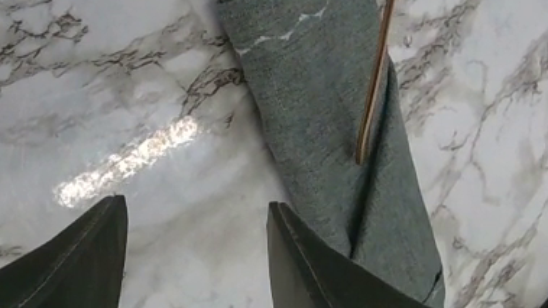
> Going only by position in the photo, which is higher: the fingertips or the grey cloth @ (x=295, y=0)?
the grey cloth @ (x=295, y=0)
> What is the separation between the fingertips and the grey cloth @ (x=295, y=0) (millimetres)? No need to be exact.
126mm
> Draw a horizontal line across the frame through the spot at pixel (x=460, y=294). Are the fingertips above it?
yes
